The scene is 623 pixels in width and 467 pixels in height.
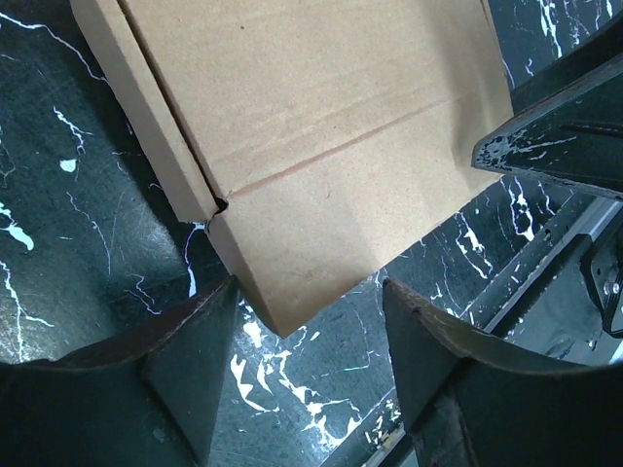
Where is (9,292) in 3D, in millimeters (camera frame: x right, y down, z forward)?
(-116, 21, 144)

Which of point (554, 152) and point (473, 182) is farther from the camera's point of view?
point (473, 182)

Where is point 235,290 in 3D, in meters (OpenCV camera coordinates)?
(-0.030, 0.021, 0.146)

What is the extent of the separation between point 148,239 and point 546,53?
343mm

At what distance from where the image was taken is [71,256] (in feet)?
0.504

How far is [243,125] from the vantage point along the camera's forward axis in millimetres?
126

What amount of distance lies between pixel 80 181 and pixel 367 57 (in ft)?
0.421

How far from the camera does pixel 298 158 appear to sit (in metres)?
0.136

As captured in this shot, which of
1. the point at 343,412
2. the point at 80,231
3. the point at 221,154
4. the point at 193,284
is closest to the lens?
the point at 221,154

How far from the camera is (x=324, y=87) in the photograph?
143 millimetres

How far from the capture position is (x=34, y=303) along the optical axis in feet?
0.484

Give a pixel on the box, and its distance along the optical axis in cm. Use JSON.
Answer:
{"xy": [321, 146], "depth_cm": 14.1}

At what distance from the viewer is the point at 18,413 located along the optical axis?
0.147 feet

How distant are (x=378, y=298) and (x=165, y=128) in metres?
0.157

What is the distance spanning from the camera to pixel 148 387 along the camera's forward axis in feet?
0.236

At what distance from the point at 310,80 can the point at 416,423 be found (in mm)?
118

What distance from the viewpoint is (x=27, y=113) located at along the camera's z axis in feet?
0.480

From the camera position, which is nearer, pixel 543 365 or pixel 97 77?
pixel 543 365
